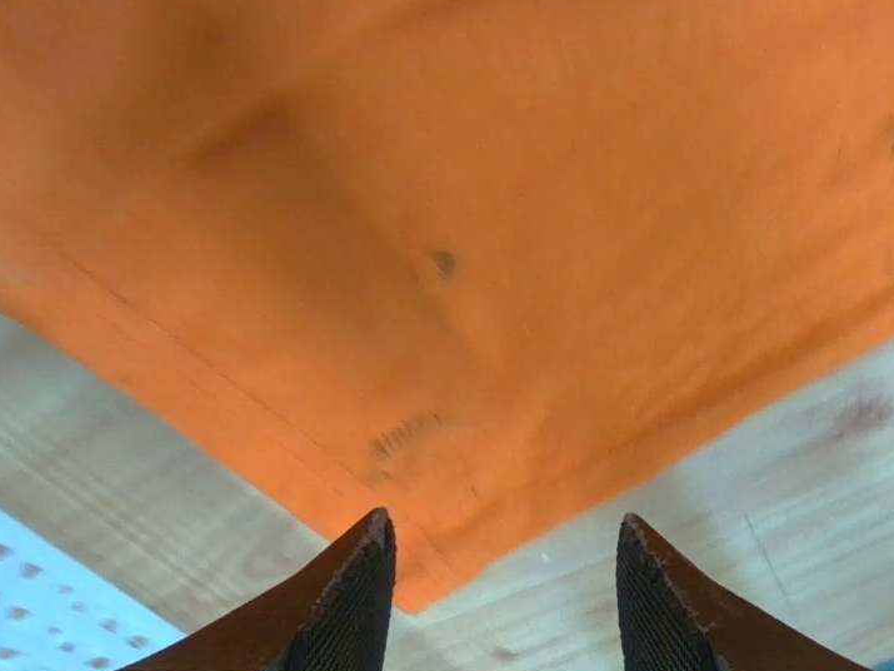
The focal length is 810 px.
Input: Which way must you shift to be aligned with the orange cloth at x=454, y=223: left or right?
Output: Left.
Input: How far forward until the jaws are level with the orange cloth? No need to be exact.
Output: Approximately 6 centimetres.
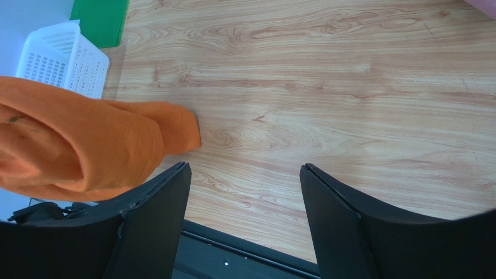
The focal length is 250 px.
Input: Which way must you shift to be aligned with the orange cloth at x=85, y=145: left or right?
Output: Left.
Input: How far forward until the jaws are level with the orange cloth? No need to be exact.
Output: Approximately 9 centimetres.
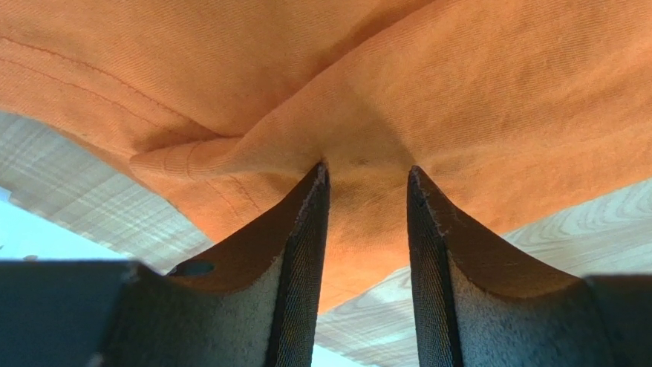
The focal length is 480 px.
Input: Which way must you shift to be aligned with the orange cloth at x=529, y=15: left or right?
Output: Right.
